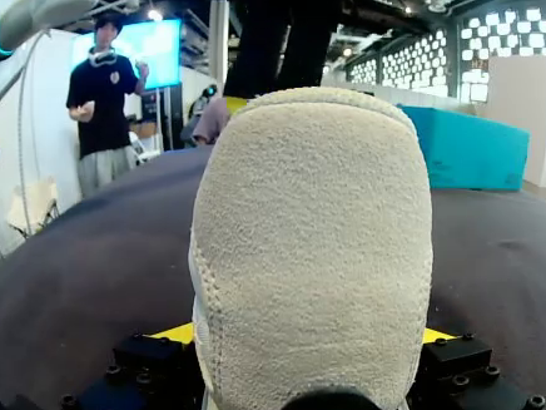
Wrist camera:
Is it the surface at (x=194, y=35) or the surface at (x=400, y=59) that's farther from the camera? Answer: The surface at (x=400, y=59)
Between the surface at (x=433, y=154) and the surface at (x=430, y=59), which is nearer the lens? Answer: The surface at (x=433, y=154)
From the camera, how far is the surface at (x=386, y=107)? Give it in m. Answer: Around 0.07 m
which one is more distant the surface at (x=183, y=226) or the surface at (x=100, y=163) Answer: The surface at (x=100, y=163)
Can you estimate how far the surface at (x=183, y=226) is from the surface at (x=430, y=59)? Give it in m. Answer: Around 7.06 m
